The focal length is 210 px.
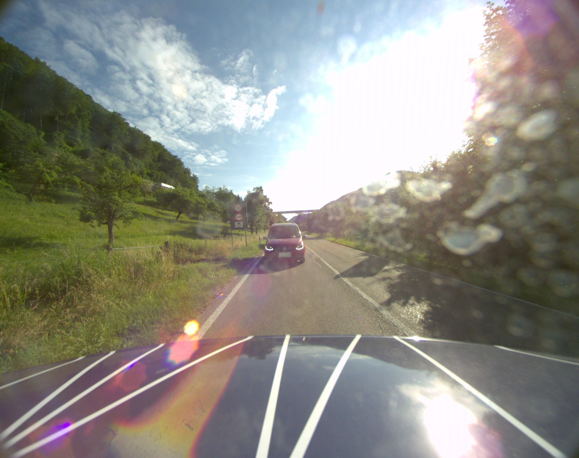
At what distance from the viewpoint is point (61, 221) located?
16465 millimetres

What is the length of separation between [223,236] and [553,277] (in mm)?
31206

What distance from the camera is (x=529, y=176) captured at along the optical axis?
4.42 meters

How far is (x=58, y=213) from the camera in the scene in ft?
63.0

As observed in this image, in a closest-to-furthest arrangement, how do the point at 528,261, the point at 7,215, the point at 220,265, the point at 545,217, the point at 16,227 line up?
1. the point at 528,261
2. the point at 545,217
3. the point at 220,265
4. the point at 16,227
5. the point at 7,215

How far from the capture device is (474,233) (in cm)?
633

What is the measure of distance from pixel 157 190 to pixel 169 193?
2.83 metres

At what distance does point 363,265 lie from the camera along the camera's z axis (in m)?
8.64

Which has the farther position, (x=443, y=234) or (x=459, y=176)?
(x=443, y=234)

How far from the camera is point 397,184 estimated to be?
14.9 metres

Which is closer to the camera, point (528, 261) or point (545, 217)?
point (528, 261)

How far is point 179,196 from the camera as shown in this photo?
34560 mm

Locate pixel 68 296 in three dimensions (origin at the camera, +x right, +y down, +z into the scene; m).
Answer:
(-4.58, 1.40, 4.28)

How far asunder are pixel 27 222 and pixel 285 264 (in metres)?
19.0

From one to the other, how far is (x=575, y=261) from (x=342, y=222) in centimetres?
3052

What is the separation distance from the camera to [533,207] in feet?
19.8

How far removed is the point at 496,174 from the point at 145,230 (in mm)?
26002

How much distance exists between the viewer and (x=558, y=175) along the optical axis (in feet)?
13.9

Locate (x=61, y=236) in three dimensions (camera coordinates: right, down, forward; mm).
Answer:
(-15014, 503, 13698)

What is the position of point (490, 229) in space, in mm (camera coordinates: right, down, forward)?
(5959, 8, 6250)

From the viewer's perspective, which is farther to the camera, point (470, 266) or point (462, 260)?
point (462, 260)

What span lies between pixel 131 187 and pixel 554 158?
18.2 meters

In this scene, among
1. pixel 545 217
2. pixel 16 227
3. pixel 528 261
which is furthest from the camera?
pixel 16 227
